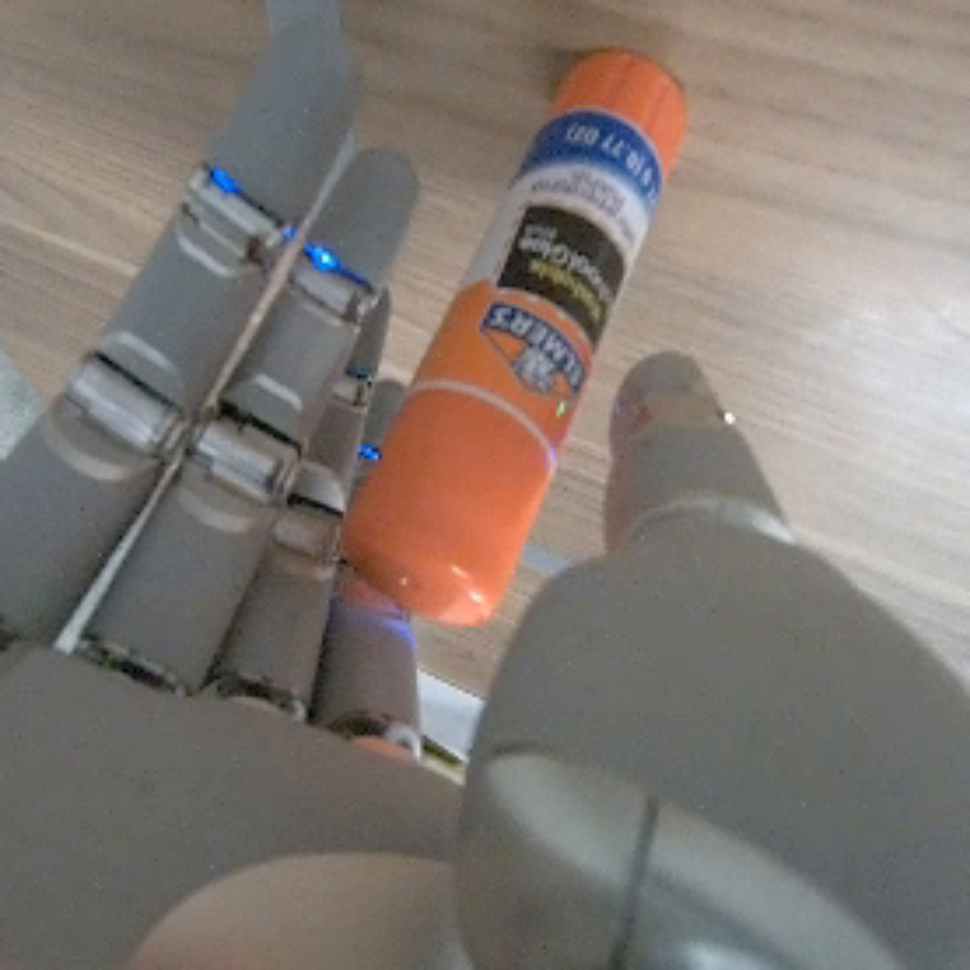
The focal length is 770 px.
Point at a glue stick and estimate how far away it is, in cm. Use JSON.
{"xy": [446, 506], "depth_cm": 11.0}
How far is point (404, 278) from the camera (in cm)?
22.4
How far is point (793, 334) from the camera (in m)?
0.180
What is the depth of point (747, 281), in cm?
17.4
